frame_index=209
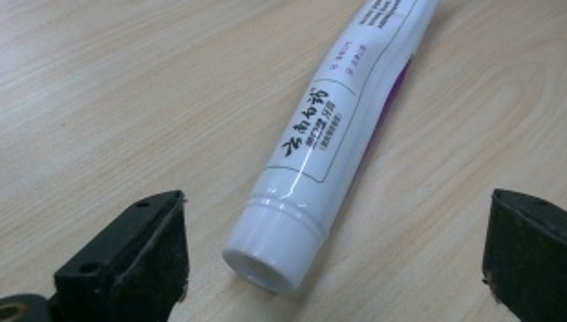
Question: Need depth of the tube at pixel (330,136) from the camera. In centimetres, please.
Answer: 13.7 cm.

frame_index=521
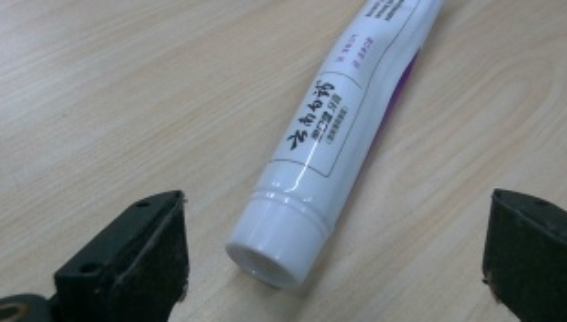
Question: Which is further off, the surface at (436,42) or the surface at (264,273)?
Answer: The surface at (436,42) lies farther out.

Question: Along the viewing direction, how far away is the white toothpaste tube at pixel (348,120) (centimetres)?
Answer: The camera is 14.0 cm from the white toothpaste tube at pixel (348,120).

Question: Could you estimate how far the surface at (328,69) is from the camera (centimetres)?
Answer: Close to 15.3 cm.

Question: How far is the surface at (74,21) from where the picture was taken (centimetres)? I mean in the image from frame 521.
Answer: It's 20.8 cm away.

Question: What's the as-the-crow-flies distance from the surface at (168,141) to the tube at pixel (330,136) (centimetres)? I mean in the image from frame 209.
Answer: It comes to 7.2 cm.

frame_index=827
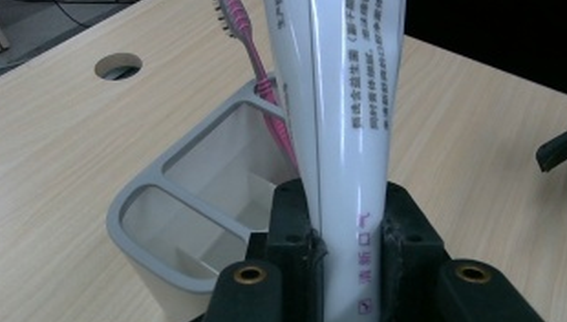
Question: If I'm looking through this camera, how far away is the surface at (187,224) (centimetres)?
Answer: It's about 23.4 cm away.

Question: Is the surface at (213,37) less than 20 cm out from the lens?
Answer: Nope.

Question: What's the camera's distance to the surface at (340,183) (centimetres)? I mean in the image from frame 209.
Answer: Close to 13.4 cm.

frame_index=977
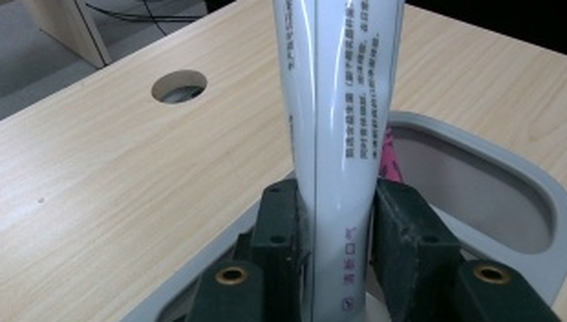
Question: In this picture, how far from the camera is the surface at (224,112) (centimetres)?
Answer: That's 32.9 cm.

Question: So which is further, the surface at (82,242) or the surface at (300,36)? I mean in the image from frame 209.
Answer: The surface at (300,36) lies farther out.

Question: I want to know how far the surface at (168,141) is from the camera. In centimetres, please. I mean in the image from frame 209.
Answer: Approximately 17.0 cm.

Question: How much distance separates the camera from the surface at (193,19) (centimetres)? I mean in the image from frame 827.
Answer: That's 51.1 cm.

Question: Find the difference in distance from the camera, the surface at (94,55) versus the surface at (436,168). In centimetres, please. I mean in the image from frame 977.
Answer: By about 136.9 cm.

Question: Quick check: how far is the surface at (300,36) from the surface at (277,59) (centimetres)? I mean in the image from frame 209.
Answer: Estimated: 2.3 cm.

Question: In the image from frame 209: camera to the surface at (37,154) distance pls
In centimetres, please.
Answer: Approximately 16.5 cm.

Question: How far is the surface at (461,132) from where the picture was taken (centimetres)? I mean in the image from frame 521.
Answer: It's about 17.4 cm away.

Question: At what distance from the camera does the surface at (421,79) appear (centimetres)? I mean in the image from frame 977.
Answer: It's about 33.9 cm away.

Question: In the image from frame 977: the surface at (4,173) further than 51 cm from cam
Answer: Nope.

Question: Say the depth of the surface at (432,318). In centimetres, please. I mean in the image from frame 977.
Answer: Roughly 6.9 cm from the viewpoint.

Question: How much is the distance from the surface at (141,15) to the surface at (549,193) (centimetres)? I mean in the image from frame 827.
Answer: Somewhere around 49.7 cm.

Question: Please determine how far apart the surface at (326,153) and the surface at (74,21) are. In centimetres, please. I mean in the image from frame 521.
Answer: Somewhere around 15.8 cm.

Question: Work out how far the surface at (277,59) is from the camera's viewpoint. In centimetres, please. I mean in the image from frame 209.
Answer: Roughly 20.3 cm from the viewpoint.

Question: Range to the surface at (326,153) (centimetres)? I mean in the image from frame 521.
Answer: I'd say 12.9 cm.

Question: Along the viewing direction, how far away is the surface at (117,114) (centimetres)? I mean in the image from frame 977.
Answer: The surface at (117,114) sits about 33.8 cm away.

